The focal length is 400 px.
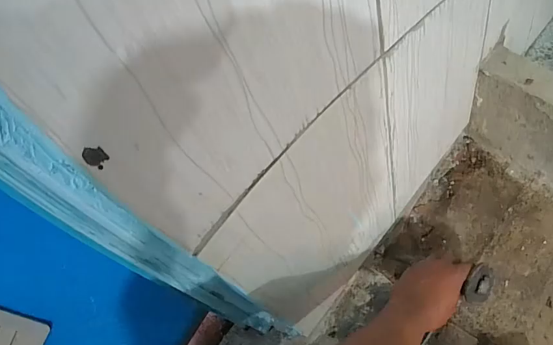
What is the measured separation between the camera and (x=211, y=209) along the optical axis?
0.903 ft

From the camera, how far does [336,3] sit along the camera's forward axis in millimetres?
261

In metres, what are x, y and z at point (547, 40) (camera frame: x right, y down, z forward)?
(0.604, -0.350, 0.760)

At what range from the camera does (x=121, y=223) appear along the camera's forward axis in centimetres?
28.3

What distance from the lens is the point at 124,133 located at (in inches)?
7.67

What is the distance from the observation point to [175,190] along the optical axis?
0.24 meters

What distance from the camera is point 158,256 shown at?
1.084 feet

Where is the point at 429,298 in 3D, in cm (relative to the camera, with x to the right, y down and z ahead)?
(17.3, 14.3, 42.0)

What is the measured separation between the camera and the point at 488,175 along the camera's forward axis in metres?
0.69

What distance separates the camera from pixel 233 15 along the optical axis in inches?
8.20

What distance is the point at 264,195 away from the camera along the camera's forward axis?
313mm
